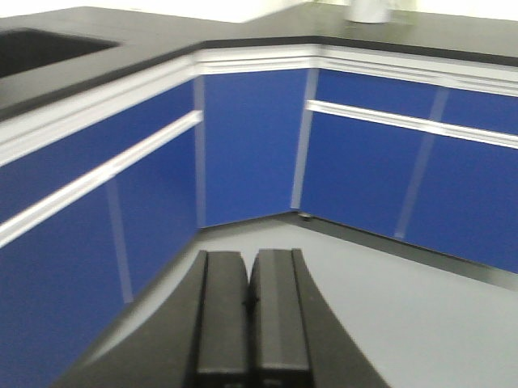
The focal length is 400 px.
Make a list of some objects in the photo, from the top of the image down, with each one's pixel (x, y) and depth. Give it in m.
black sink: [21, 50], 1.142 m
blue kitchen cabinet: [404, 98], 1.224 m
blue kitchen cabinet: [472, 109], 1.158 m
blue kitchen cabinet: [252, 120], 1.323 m
blue kitchen cabinet: [358, 173], 1.403 m
blue kitchen cabinet: [24, 181], 0.692 m
blue kitchen cabinet: [157, 194], 1.107 m
blue kitchen cabinet: [466, 205], 1.290 m
blue kitchen cabinet: [60, 288], 0.816 m

